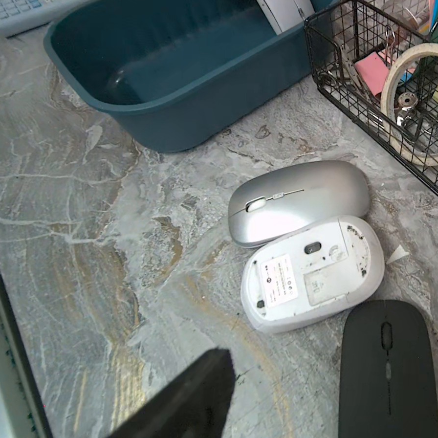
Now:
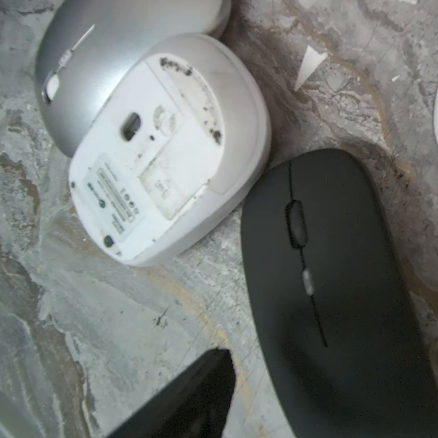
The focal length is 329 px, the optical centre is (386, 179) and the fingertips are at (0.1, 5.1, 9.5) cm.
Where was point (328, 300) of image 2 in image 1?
[397, 386]
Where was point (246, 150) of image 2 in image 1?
[372, 286]
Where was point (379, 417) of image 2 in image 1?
out of view
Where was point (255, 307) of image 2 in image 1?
[344, 378]
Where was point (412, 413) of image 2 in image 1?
out of view
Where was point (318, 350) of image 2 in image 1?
[381, 418]
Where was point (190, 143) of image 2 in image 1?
[346, 270]
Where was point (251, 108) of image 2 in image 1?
[380, 266]
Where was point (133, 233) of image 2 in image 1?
[282, 305]
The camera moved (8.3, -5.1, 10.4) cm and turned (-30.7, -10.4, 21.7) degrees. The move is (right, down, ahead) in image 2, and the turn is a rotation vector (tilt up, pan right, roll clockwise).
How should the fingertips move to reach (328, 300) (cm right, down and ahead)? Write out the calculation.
In image 1: (397, 386)
Lens distortion: small
With the camera's turn undone = (397, 386) rotated by (30.7, 10.4, -21.7) degrees = (488, 167)
Shift in x = 488 − 328 = 160 px
Pixels from centre = 488 − 386 = 102 px
Depth = (focal length × move right − pixels from centre × move ahead) / shift = (329 × 8.3 − 102 × 10.4) / 160 = (2730.7 − 1060.8) / 160 = 1669.9 / 160 = 10.4 cm
Right of the camera ≈ -1.8 cm
Down from the camera ≈ 3.6 cm
Offset = (right, down, depth) − fingertips = (-1.8, 3.6, 10.4) − (0.1, 5.1, 9.5) = (-1.9, -1.5, 0.9) cm
Between the fingers? maybe
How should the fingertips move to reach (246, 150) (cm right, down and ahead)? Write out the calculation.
In image 1: (372, 286)
Lens distortion: small
With the camera's turn undone = (372, 286) rotated by (30.7, 10.4, -21.7) degrees = (438, 95)
Shift in x = 438 − 246 = 192 px
Pixels from centre = 438 − 386 = 52 px
Depth = (focal length × move right − pixels from centre × move ahead) / shift = (329 × 8.3 − 52 × 10.4) / 192 = (2730.7 − 540.8) / 192 = 2189.9 / 192 = 11.4 cm
Right of the camera = (x − centre x) × depth / focal length = (246 − 386) × 11.4 / 329 = -4.9 cm
Down from the camera = (y − centre y) × depth / focal length = (150 − 179) × 11.4 / 329 = -1.0 cm
Offset = (right, down, depth) − fingertips = (-4.9, -1.0, 11.4) − (0.1, 5.1, 9.5) = (-5.0, -6.1, 1.9) cm
Between the fingers? no
